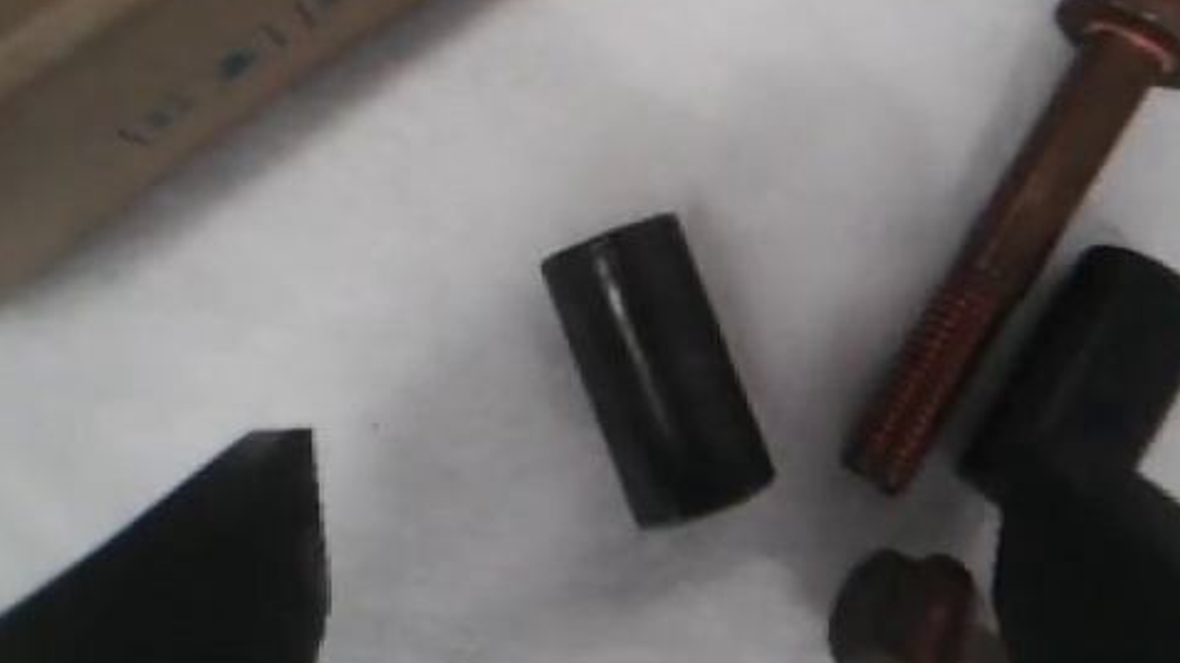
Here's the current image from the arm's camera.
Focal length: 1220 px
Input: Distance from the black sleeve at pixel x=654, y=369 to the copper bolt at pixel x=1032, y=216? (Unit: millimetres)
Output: 47 mm.
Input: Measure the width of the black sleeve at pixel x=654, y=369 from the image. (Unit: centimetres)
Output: 1.6 cm.
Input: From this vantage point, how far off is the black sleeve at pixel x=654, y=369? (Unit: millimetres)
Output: 127 mm.
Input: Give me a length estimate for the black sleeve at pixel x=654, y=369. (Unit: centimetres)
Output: 3.1 cm.
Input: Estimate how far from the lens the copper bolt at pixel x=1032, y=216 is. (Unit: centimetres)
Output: 13.9 cm.
